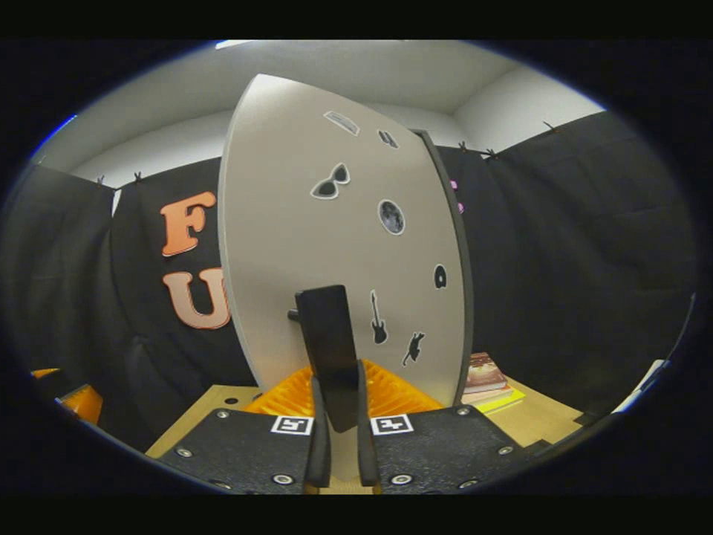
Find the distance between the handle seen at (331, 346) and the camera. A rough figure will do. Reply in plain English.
That's 122 mm.
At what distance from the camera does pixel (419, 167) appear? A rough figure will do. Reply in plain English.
301 mm or so.
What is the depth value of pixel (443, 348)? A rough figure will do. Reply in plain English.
Around 290 mm.
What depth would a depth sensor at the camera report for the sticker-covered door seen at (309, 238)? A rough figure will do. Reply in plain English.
It's roughly 152 mm from the lens.
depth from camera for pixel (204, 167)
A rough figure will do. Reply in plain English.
Its depth is about 736 mm.
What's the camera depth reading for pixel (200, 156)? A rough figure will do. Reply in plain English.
Roughly 766 mm.
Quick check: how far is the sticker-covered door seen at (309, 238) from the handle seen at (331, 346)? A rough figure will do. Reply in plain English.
~82 mm
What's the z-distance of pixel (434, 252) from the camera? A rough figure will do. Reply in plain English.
283 mm.
